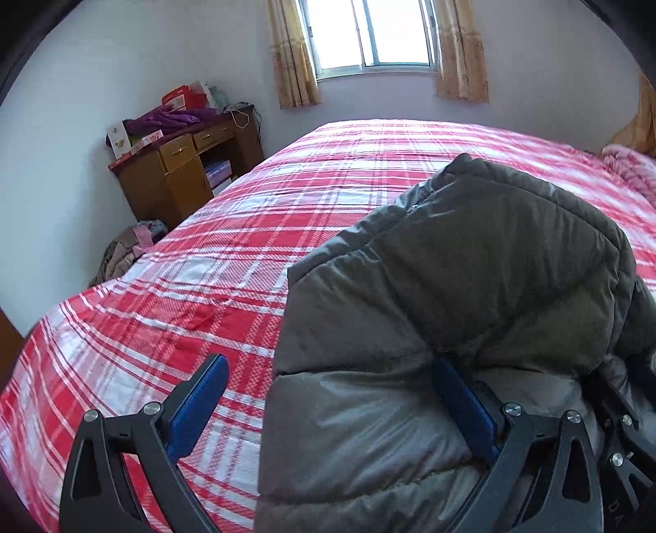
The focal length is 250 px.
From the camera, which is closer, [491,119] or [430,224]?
[430,224]

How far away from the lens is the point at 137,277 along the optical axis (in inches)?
11.88

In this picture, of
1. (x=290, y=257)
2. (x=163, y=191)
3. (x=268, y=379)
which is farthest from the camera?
(x=163, y=191)

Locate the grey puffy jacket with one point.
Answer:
[471, 308]

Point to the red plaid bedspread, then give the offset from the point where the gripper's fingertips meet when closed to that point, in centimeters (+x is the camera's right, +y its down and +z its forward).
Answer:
(184,295), offset (-15.7, -2.2, 11.8)

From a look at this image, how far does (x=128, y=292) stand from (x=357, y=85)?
1.93 metres

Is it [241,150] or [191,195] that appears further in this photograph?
[241,150]

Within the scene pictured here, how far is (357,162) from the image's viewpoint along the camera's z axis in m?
0.48

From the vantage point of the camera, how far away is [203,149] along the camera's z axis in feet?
4.46

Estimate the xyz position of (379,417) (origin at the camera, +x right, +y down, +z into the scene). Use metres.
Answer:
(0.022, 0.057, 0.097)

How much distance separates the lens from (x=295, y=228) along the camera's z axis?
1.015ft

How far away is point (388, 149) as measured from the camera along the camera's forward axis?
1.785 ft

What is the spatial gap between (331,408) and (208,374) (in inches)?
2.09

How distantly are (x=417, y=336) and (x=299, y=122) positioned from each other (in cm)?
213.3

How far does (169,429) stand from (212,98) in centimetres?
238.4

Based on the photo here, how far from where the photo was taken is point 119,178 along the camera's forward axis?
1213mm

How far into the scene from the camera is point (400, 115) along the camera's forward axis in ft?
5.00

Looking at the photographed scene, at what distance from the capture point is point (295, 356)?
4.39 inches

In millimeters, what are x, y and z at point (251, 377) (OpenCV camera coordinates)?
(-57, 69, 175)

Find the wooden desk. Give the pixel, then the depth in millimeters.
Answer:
[180, 176], 1228 millimeters
